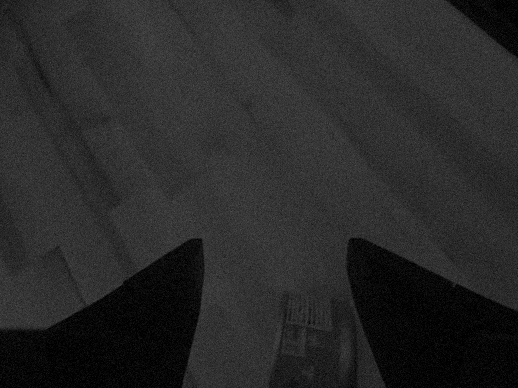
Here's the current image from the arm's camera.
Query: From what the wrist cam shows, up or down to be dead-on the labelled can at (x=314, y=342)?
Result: Down
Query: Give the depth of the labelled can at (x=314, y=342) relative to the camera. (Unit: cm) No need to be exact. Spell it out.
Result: Twenty-one centimetres
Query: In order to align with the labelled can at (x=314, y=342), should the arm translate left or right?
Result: Right
